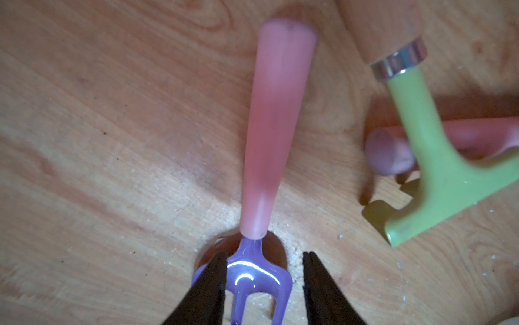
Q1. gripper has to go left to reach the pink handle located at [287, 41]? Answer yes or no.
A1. No.

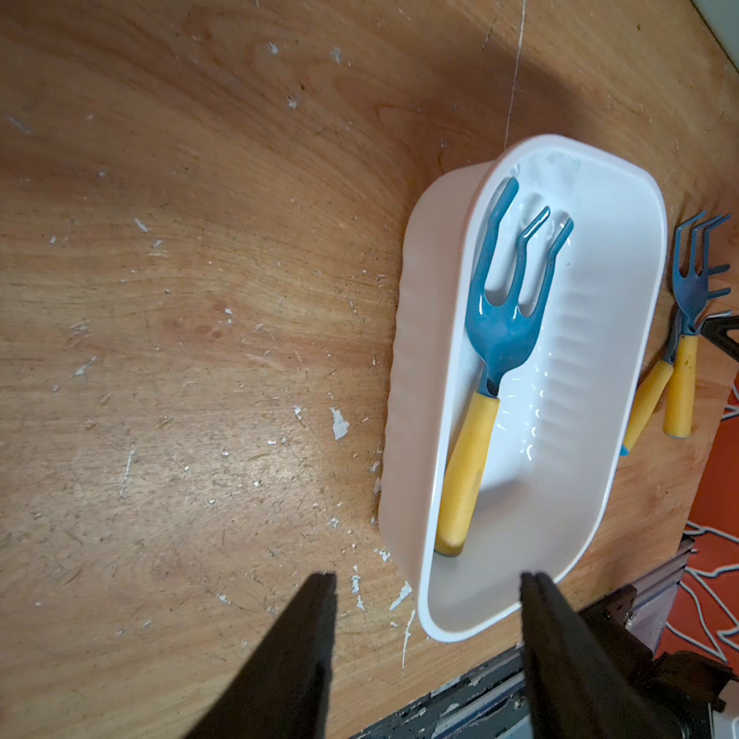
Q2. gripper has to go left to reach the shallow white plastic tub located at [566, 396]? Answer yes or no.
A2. No.

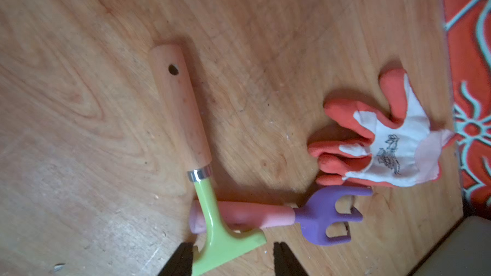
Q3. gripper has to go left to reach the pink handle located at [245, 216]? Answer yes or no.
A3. No.

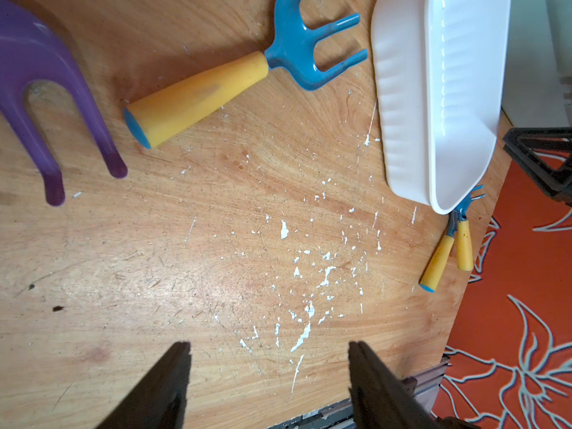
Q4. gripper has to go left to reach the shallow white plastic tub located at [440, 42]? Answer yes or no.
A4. No.

